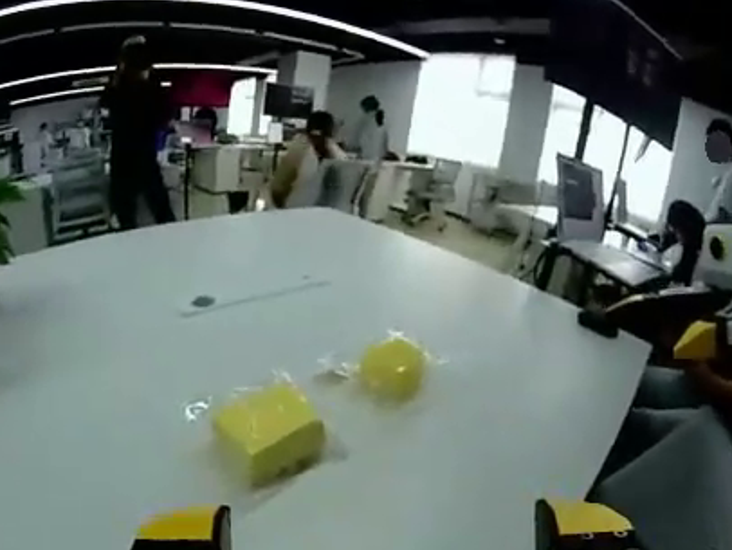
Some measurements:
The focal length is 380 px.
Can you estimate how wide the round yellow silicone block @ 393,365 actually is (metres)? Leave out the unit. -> 0.077
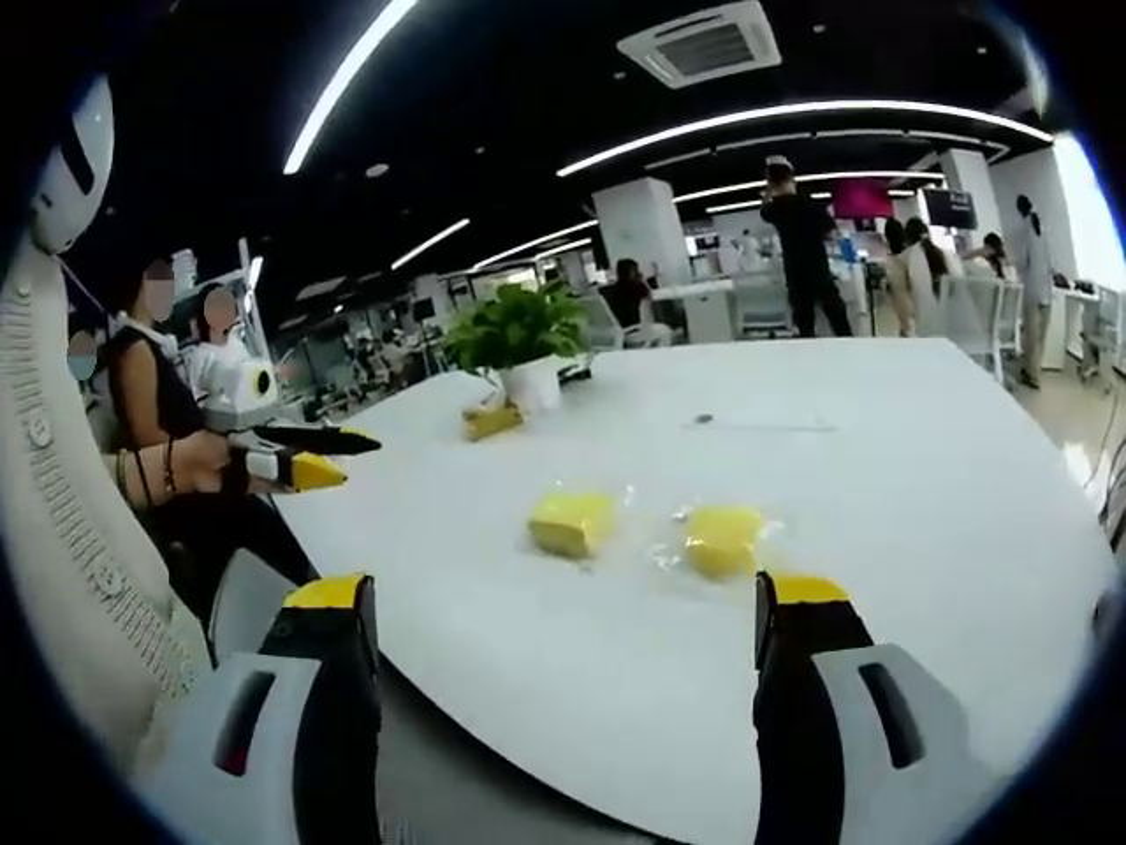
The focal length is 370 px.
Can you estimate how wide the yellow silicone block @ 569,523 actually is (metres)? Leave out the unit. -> 0.097
